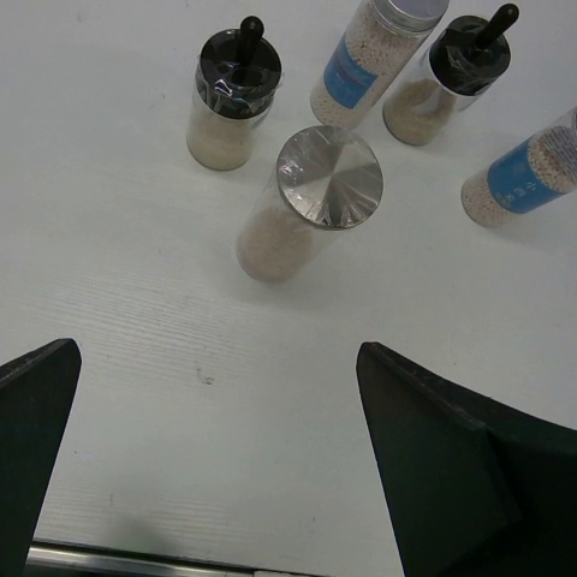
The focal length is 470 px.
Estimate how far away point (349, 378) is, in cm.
41.3
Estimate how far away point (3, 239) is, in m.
0.385
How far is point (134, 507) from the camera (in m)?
0.360
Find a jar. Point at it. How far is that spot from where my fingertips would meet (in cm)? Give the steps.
Where the fingertips would meet: at (216, 350), depth ≈ 14.9 cm
Jar: at (321, 191), depth ≈ 27.7 cm
Forward = object depth - fingertip depth = 27.7 - 14.9 = 12.8 cm
Right of the fingertips ≈ 5.7 cm
Down from the fingertips ≈ -7.9 cm
Straight-line distance = √(forward² + right² + down²) = √(12.8² + 5.7² + (-7.9)²) = 16.1 cm
